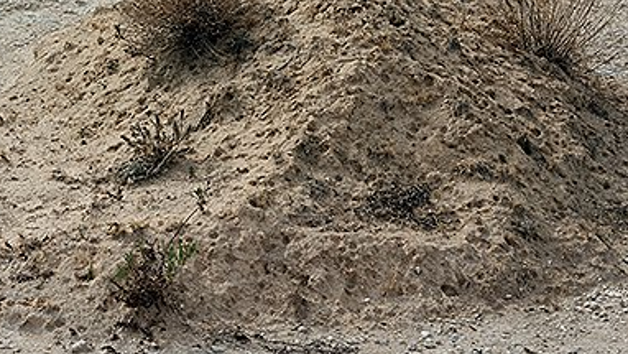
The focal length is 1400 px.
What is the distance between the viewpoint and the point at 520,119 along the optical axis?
5856mm

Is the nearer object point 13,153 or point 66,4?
point 13,153

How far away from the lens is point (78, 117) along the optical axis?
6.21 m

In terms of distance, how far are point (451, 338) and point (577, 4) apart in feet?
9.14

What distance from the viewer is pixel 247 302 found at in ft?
16.7

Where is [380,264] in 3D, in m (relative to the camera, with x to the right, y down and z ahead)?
(0.25, 0.32, 5.26)

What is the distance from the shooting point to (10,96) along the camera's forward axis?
6662mm

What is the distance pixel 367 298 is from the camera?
518cm

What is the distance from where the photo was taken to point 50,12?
314 inches

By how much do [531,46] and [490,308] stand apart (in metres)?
1.56

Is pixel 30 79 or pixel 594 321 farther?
pixel 30 79

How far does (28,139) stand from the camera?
6.19 meters

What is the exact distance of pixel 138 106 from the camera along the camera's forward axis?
6037mm

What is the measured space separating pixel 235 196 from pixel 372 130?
0.66 metres

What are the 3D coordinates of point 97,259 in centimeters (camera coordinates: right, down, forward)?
(-80, 30, 517)

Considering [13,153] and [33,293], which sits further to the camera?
[13,153]

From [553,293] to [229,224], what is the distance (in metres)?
1.25

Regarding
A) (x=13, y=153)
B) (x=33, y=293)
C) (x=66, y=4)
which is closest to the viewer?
(x=33, y=293)

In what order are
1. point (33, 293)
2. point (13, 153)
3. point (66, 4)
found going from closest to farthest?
1. point (33, 293)
2. point (13, 153)
3. point (66, 4)

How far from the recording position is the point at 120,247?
518 centimetres

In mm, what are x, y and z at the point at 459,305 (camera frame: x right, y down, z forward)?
(536, 473, 5221)

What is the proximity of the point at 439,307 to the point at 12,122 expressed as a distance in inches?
91.2

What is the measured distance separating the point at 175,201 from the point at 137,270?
1.61 ft
